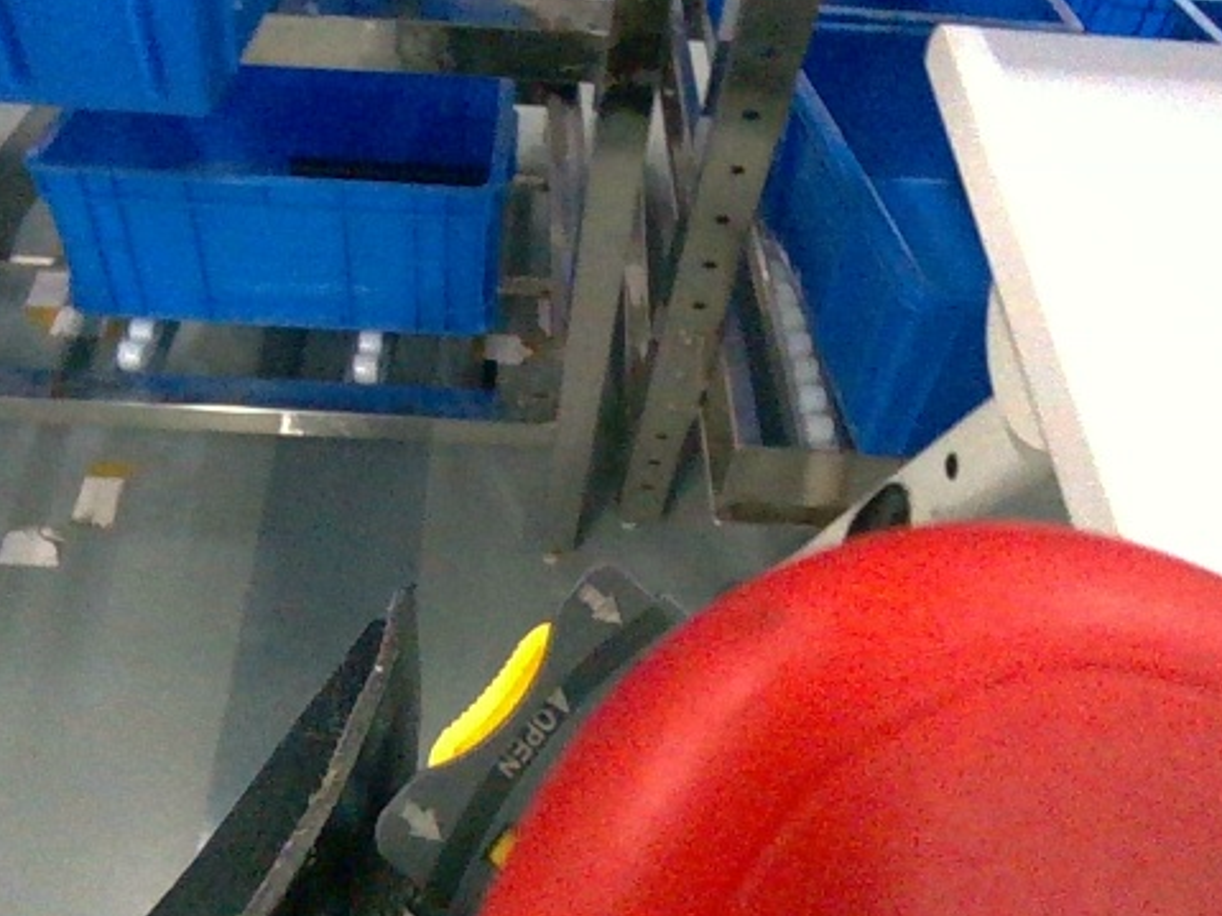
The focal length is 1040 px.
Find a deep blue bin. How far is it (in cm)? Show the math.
Location: (335, 197)
Edges: (40, 185), (501, 207)
Span in the image = sqrt((501 - 40)**2 + (207 - 185)**2) = 462 px
Physical span ~ 41.3 cm
Depth = focal length * physical span / span in the image = 1040 * 41.3 / 462 = 93.0 cm
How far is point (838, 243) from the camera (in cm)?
87.0
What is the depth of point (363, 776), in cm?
7.6
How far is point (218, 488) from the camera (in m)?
1.22
